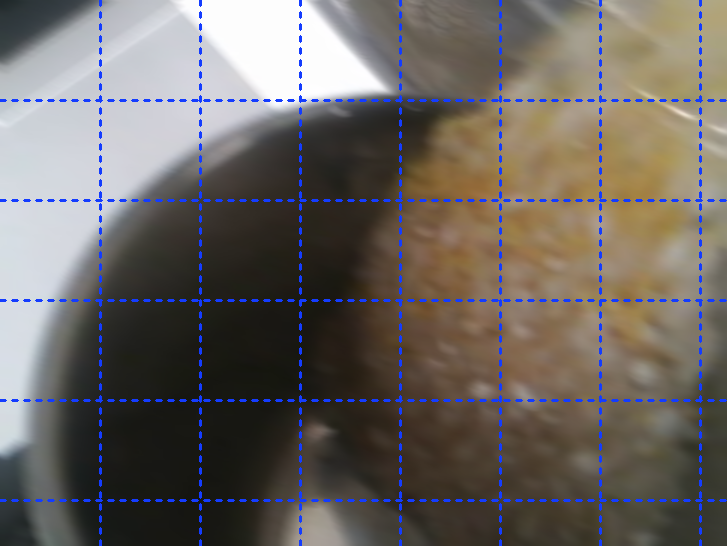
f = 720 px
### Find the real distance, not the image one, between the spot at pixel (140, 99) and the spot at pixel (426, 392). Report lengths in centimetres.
80.3

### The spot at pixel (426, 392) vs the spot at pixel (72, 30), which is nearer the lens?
spot at pixel (426, 392)

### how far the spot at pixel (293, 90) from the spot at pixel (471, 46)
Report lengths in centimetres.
25.8

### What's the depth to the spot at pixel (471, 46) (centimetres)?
16.8

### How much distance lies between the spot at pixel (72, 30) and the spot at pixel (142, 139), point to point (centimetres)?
14.8

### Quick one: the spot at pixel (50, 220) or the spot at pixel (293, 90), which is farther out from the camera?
spot at pixel (50, 220)

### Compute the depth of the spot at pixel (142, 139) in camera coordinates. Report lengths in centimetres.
81.3

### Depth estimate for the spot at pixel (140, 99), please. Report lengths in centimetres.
82.1

